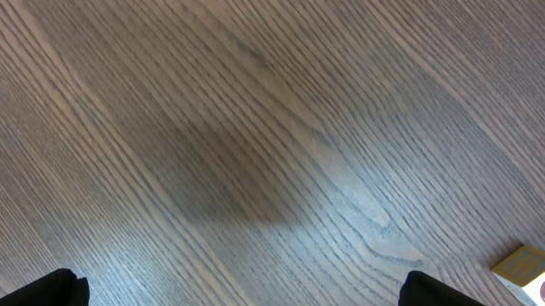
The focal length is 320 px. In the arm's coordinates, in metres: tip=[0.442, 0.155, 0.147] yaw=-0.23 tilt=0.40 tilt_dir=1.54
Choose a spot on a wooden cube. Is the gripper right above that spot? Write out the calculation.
Wooden cube: pixel (520, 272)
Going straight down, the gripper lands at: (248, 208)
Offset right in the image ≈ 0.182 m
Offset up in the image ≈ -0.035 m
Image right, in the arm's axes = (cos(yaw), sin(yaw)) = (cos(-0.23), sin(-0.23)) = (0.974, -0.228)
Image up, in the arm's axes = (-sin(yaw), cos(yaw)) = (0.228, 0.974)
Move = offset right × image right + offset up × image up = 0.182 × (0.974, -0.228) + (-0.035) × (0.228, 0.974) = (0.169, -0.076) m
New position = tip + move = (0.442, 0.155) + (0.169, -0.076) = (0.611, 0.079) m
Length of the move = √(0.169² + (-0.076)²) = 0.185 m
Lined up (within 0.02 m)? 0.185 ≥ 0.02, so no
